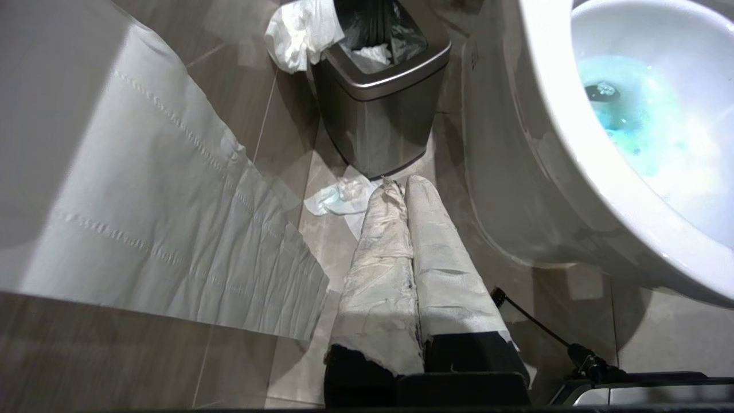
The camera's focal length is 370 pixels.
### Compare the depth of the steel bin at (381, 109) and the point at (715, 371); which is closer to the camera?
steel bin at (381, 109)

### I'd like to know which is nearer the camera: the point at (229, 374) or the point at (619, 178).
point at (619, 178)

### How much distance separates the camera from the point at (152, 145)? I need it in centimetres. Digits only.
14.7

### What's the distance from my viewpoint to the point at (196, 41)? I need it in centimetres. Digits only.
34.7

